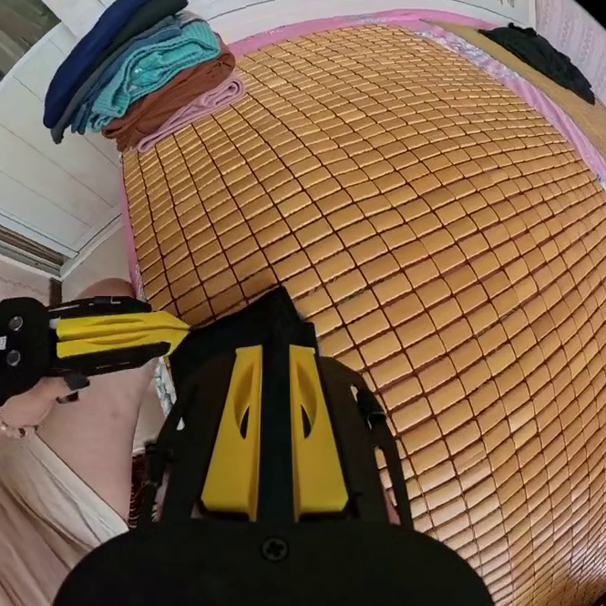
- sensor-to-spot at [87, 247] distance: 108.4 cm.
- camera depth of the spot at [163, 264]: 29.3 cm.
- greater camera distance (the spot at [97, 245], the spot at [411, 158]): The spot at [97, 245].
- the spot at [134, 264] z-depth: 31.6 cm.
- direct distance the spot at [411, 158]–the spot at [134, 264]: 39.7 cm.
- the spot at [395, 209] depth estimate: 27.3 cm.
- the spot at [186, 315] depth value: 26.6 cm.
